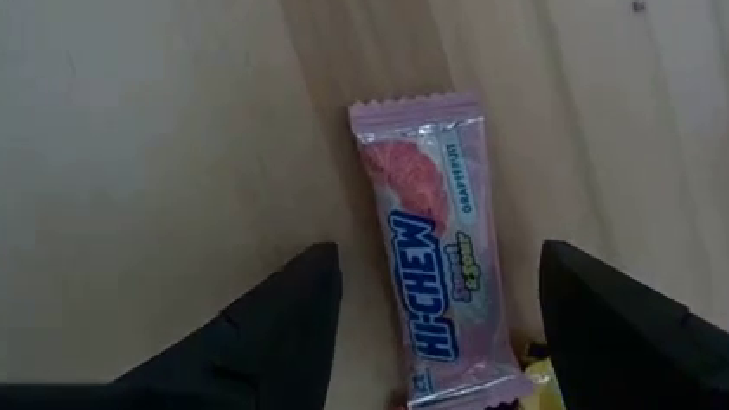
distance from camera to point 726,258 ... 13 cm
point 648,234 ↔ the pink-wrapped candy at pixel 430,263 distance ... 5 cm
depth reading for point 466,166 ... 11 cm
